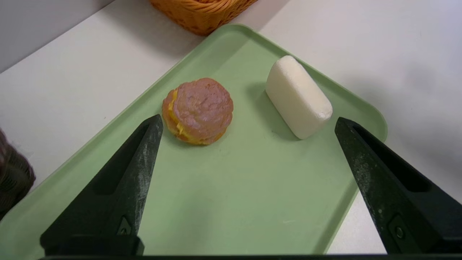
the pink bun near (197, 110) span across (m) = 0.077
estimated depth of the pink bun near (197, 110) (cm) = 22.9
